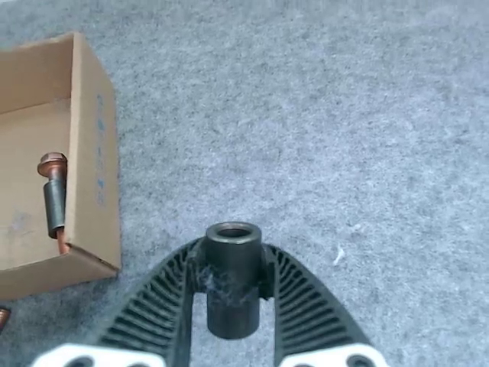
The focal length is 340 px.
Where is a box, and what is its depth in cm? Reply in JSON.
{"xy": [56, 89], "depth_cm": 26.4}
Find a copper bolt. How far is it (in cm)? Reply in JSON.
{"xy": [53, 164], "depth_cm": 22.4}
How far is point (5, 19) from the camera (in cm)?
33.3
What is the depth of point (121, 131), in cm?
25.4
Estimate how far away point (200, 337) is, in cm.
18.5
